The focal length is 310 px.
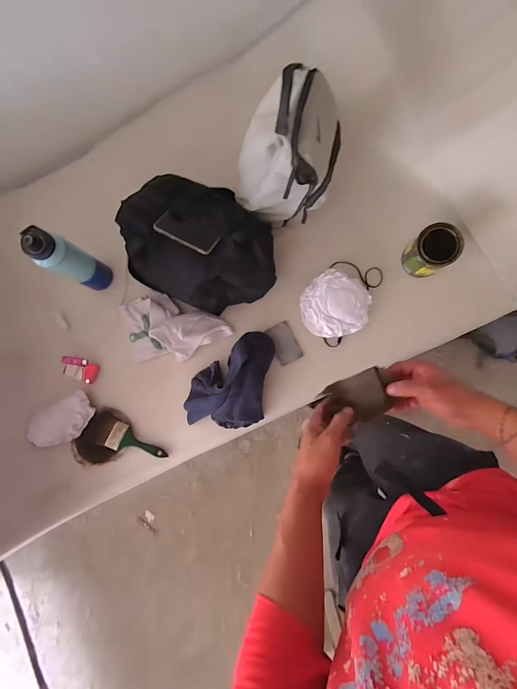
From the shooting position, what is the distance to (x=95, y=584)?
1.423 metres

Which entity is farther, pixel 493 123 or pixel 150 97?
pixel 150 97

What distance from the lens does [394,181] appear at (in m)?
0.854

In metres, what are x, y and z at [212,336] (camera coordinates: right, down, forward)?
(-0.133, -0.022, 0.902)

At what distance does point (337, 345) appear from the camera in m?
0.886

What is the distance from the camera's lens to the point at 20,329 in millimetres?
923

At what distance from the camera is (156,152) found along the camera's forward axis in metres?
0.921

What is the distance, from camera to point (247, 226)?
825 mm

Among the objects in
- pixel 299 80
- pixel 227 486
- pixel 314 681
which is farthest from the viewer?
pixel 227 486

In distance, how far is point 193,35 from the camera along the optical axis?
853mm

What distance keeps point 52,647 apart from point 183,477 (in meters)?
0.967

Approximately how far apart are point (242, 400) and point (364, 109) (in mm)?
844

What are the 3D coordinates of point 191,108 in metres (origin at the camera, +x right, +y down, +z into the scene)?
(-0.203, -0.709, 0.934)

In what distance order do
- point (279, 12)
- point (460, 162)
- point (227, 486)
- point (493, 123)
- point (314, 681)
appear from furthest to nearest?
point (227, 486)
point (279, 12)
point (460, 162)
point (493, 123)
point (314, 681)

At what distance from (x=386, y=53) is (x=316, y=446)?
0.968 meters

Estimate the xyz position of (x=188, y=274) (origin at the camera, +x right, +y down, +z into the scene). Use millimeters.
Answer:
(-182, -183, 812)

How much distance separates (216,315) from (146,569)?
1261 mm

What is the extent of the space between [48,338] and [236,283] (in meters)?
0.664

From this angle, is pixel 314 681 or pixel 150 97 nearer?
pixel 314 681

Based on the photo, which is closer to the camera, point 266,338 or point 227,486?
point 266,338

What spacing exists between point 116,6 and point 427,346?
117.5 cm

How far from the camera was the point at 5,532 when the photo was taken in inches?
29.67

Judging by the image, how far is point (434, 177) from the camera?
81.8 centimetres
